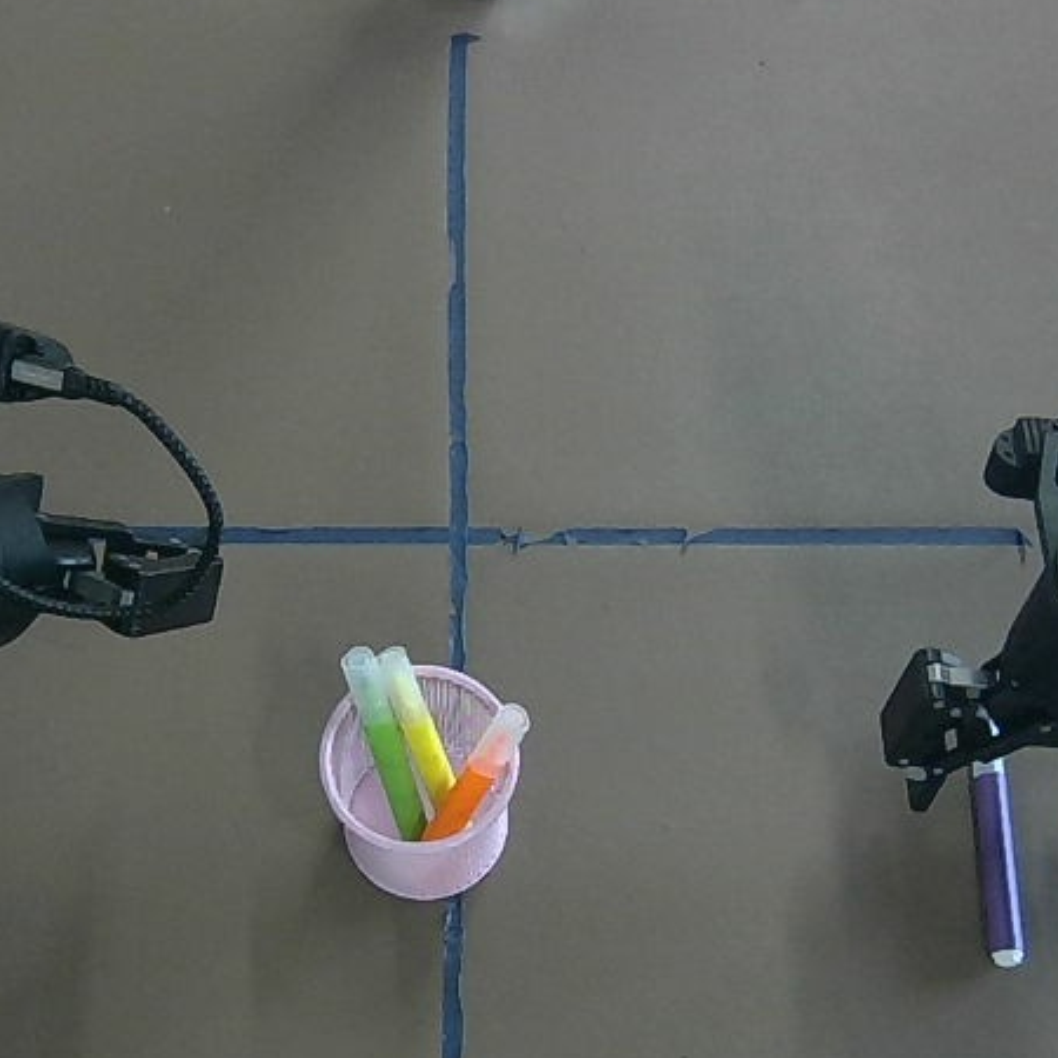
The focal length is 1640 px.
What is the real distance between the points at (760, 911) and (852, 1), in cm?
59.2
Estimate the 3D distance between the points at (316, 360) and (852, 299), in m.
0.312
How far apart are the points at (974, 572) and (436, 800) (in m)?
0.334
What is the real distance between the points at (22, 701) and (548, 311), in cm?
37.0
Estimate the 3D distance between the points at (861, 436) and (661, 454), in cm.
11.4
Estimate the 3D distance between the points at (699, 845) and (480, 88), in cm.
49.9
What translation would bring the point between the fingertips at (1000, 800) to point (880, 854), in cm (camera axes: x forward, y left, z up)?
2.3, 5.4, -2.8
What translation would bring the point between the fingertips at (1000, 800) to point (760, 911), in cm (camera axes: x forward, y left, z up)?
1.2, 11.7, -5.6
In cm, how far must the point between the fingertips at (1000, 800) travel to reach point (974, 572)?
14.6
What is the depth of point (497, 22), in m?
1.024
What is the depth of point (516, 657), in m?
0.870
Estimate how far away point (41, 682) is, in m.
0.865
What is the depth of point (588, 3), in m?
1.031
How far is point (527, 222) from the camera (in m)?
0.973
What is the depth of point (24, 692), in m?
0.862
